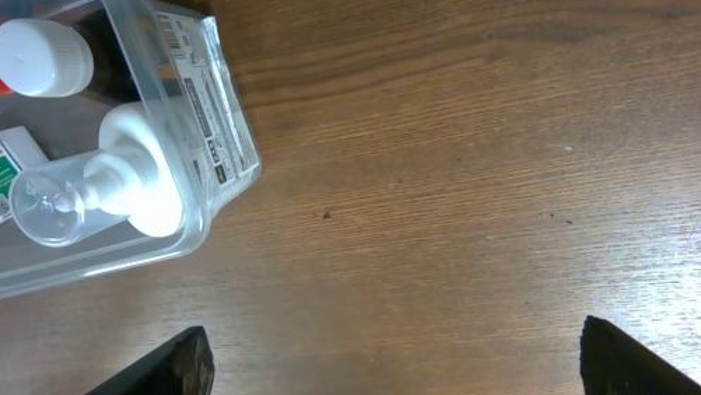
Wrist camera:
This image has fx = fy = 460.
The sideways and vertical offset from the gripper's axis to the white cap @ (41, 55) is 13 cm left and 4 cm up.
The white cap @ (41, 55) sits 18 cm from the camera.
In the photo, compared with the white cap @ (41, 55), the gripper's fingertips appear lower.
